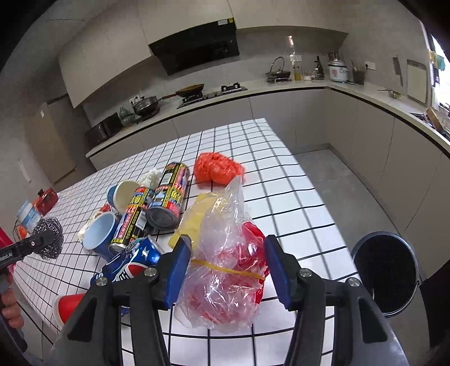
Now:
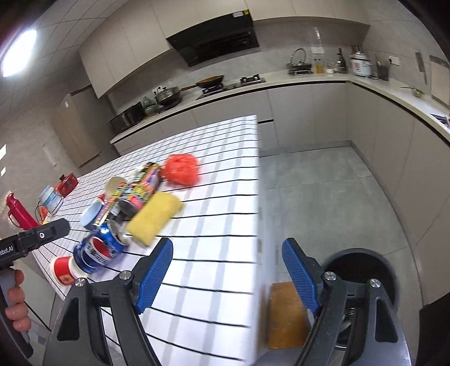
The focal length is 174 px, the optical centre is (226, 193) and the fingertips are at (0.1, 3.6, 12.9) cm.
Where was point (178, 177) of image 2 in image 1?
[224, 177]
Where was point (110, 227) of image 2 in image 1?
[154, 245]
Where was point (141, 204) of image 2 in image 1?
[178, 212]
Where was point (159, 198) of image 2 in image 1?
[210, 202]
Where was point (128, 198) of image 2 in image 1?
[164, 204]
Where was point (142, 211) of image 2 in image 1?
[189, 218]
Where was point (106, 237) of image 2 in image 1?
[152, 260]
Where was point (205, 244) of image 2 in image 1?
[294, 241]
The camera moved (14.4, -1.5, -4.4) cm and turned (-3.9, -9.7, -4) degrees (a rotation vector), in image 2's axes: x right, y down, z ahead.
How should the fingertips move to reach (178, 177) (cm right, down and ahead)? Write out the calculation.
Same point in image 1: (224, 177)
Lens distortion: small
Without the rotation = (224, 177) rotated by (3.9, 9.7, 4) degrees = (255, 166)
Shift in x = 255 - 178 = 77 px
Pixels from centre = 255 - 226 = 29 px
Depth = (focal length · move right - pixels from centre · move ahead) / shift = (174 · 14.4 - 29 · (-4.4)) / 77 = (2505.6 - (-127.6)) / 77 = 2633.2 / 77 = 34.2 cm
Right of the camera ≈ -9.9 cm
Down from the camera ≈ -3.2 cm
From the fingertips = (right, down, depth) - fingertips = (-9.9, -3.2, 34.2) - (0.1, 3.6, 12.9) = (-10.0, -6.8, 21.3) cm
Between the fingers? no
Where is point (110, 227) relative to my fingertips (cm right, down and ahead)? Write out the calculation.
Same point in image 1: (154, 245)
Lens distortion: too large to triangulate
Estimated depth ≈ 24.3 cm
Right of the camera ≈ -19.8 cm
Down from the camera ≈ 5.8 cm
From the fingertips = (right, down, depth) - fingertips = (-19.8, 5.8, 24.3) - (0.1, 3.6, 12.9) = (-19.9, 2.2, 11.4) cm
Between the fingers? no
